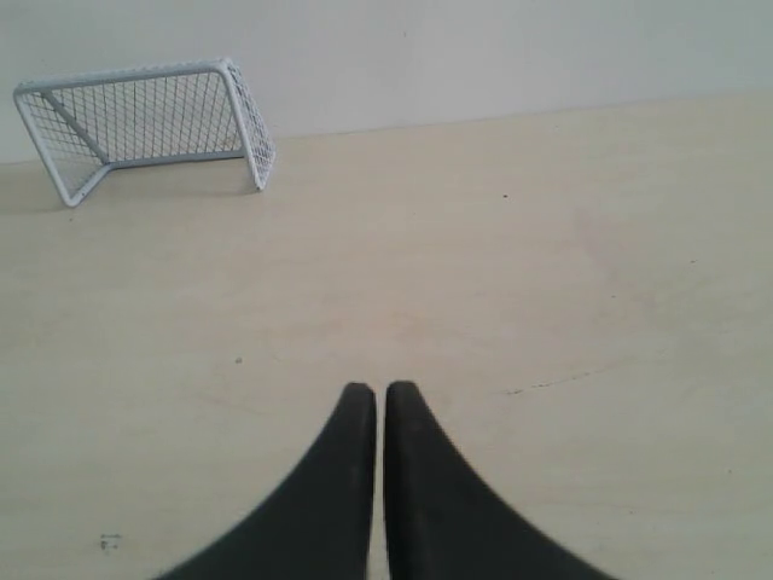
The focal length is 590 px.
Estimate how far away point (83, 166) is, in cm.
68.1
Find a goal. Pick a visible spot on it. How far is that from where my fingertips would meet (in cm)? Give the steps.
Where the fingertips would meet: at (382, 424), depth ≈ 12.0 cm
Goal: at (146, 121), depth ≈ 67.1 cm
Forward = object depth - fingertip depth = 67.1 - 12.0 = 55.1 cm
Right of the fingertips ≈ -26.6 cm
Down from the fingertips ≈ -19.4 cm
Total distance = sqrt(forward^2 + right^2 + down^2) = sqrt(55.1^2 + (-26.6)^2 + (-19.4)^2) = 64.2 cm
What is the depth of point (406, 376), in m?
0.37
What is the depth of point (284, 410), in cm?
35.7
